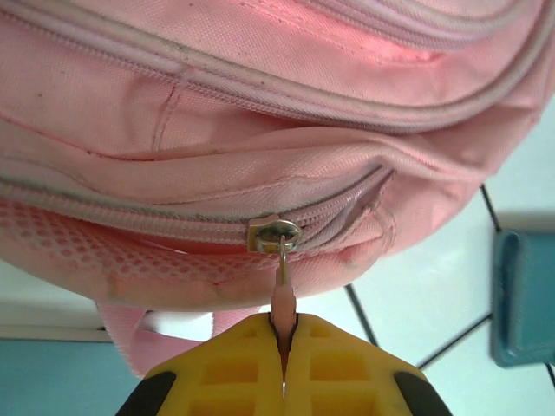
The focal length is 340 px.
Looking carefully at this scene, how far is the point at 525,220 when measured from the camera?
0.206 m

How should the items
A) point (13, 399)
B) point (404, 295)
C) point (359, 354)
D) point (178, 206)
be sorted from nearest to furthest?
point (359, 354)
point (178, 206)
point (13, 399)
point (404, 295)

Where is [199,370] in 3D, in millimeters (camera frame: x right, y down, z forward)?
(-15, 30, 65)

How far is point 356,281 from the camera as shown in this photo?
6.75 inches

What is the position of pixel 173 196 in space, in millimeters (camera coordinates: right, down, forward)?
(-29, -4, 97)

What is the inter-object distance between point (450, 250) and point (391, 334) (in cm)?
5.7

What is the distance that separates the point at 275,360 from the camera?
6.8cm

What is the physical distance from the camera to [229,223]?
100 millimetres

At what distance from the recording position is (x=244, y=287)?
0.104m

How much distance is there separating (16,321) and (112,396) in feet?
0.152

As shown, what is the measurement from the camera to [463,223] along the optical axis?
19.0 centimetres

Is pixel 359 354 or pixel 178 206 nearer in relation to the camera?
pixel 359 354

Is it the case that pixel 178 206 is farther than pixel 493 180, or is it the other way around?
pixel 493 180

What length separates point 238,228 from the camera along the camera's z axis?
0.331 ft

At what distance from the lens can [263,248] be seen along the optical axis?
103 mm

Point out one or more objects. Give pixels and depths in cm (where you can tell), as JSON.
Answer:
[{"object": "metal slider", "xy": [274, 233], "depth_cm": 10.2}, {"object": "student bag", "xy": [259, 105]}]

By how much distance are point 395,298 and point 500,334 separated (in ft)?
0.243
